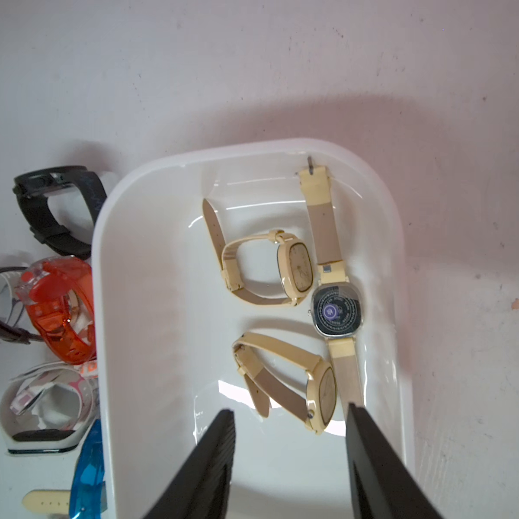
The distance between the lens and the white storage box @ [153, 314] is 201 millimetres.
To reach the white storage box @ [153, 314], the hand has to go left.
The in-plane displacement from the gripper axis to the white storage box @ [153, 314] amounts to 99 millimetres left and 34 millimetres down.
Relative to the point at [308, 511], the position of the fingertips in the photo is higher.
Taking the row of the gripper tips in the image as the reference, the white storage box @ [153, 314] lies above it.
